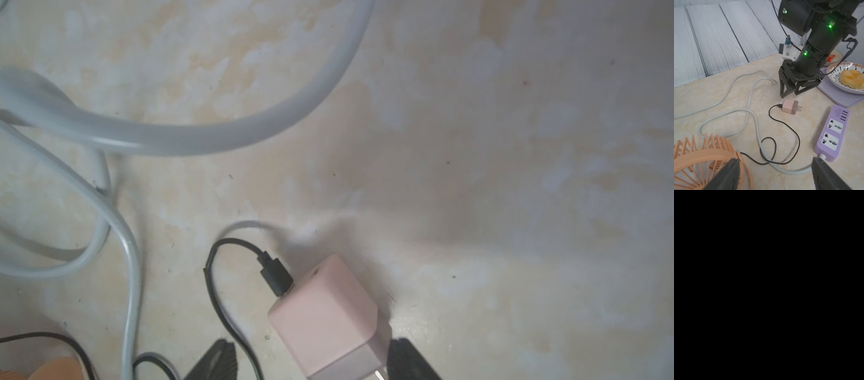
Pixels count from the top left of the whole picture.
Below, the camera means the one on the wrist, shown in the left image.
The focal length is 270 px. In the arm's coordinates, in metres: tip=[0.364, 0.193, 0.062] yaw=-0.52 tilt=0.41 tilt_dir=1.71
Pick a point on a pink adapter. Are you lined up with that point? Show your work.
Pink adapter: pixel (327, 323)
Where the gripper would land: (325, 306)
Offset right in the image ≈ 0.001 m
Offset up in the image ≈ -0.006 m
Image right, in the arm's axes = (cos(yaw), sin(yaw)) = (cos(-0.52), sin(-0.52)) = (0.868, -0.497)
Image up, in the arm's axes = (-sin(yaw), cos(yaw)) = (0.497, 0.868)
Move = offset right × image right + offset up × image up = 0.001 × (0.868, -0.497) + (-0.006) × (0.497, 0.868) = (-0.002, -0.006) m
Goal = tip + move = (0.364, 0.193) + (-0.002, -0.006) = (0.362, 0.187) m
Distance to move = √((-0.002)² + (-0.006)²) = 0.006 m
Lined up (within 0.02 m)? 0.006 < 0.02, so yes
